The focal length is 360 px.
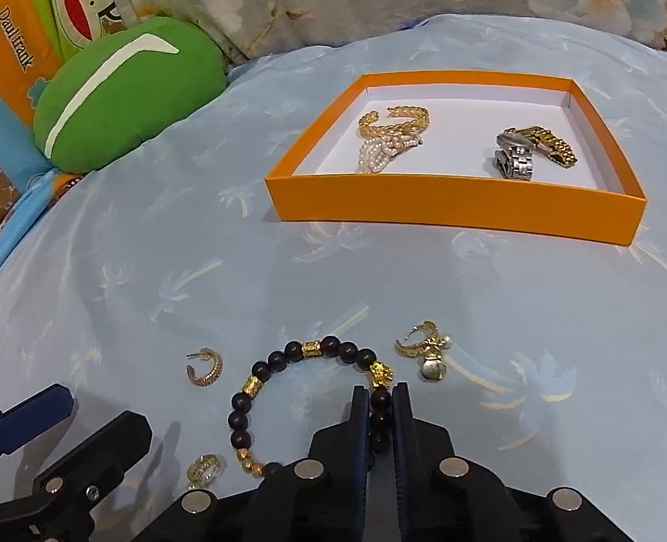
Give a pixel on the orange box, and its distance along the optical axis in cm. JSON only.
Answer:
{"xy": [450, 204], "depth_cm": 17.6}

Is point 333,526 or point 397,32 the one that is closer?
point 333,526

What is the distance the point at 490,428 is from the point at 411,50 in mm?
453

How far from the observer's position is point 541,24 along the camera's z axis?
34.3 cm

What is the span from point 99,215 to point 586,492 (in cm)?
44.4

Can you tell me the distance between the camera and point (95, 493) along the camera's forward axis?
0.082 metres

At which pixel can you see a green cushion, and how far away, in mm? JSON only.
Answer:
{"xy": [126, 94], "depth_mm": 464}

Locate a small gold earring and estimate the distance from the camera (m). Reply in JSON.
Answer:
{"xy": [205, 469], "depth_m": 0.121}

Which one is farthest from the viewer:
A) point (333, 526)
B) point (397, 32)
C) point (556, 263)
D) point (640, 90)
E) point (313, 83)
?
point (397, 32)

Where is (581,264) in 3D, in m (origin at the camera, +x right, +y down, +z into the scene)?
(0.120, -0.006, 0.148)

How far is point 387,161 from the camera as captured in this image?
0.247 meters

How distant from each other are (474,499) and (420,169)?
0.701 feet

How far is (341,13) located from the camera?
461 mm

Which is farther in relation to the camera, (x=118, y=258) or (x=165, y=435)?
(x=118, y=258)

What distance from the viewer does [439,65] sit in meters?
0.367

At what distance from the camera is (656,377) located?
98 millimetres

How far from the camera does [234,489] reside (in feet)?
0.378

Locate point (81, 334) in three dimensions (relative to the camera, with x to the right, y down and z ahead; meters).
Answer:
(-0.175, 0.038, 0.204)

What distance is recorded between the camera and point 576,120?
0.248 m

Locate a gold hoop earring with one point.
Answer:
(205, 367)

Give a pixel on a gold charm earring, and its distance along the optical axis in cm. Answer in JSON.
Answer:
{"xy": [426, 350], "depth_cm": 13.5}

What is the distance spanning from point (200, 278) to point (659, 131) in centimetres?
39.8
